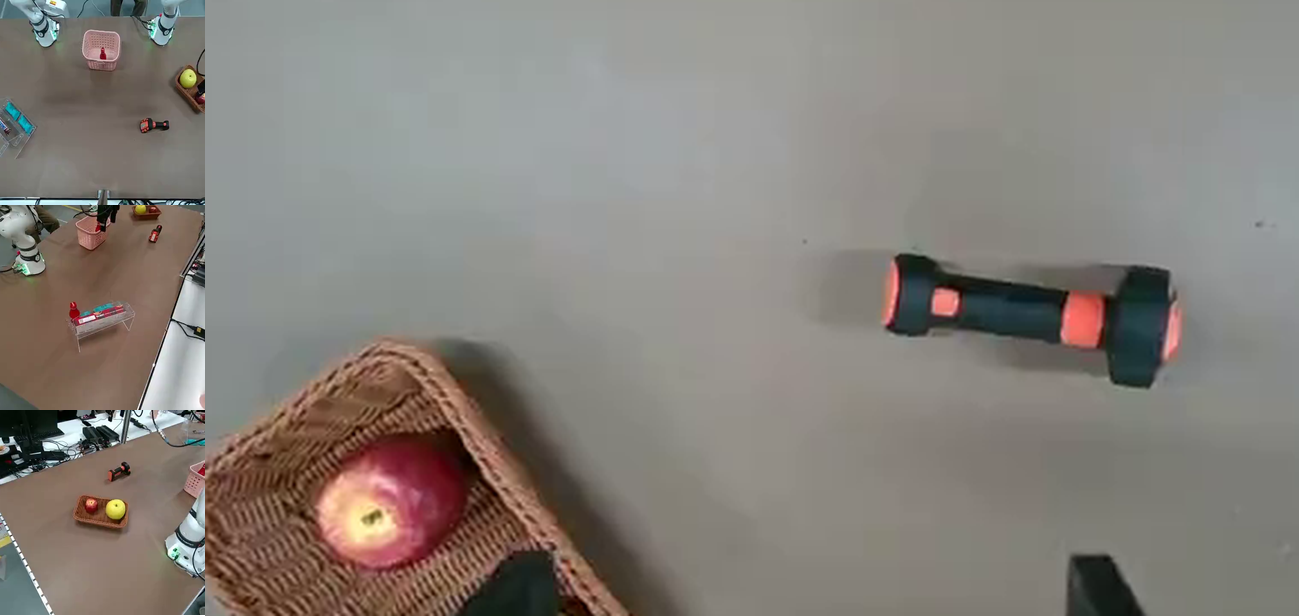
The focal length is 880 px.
**Question:** With 50cm more along my pointing direction, would I still be short of the scanner near x=1034, y=315?
**Answer:** No.

**Question:** For alignment with the scanner near x=1034, y=315, would you move the gripper left or right?
**Answer:** Right.

